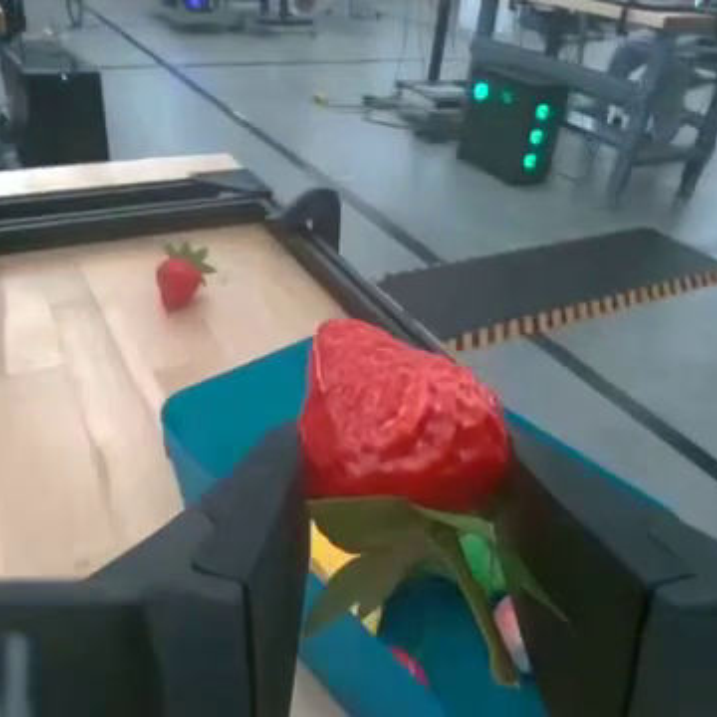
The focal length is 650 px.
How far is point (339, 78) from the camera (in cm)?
427.3
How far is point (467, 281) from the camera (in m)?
2.344
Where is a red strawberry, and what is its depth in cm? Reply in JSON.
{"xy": [180, 271], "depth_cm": 45.8}
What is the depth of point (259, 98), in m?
3.963
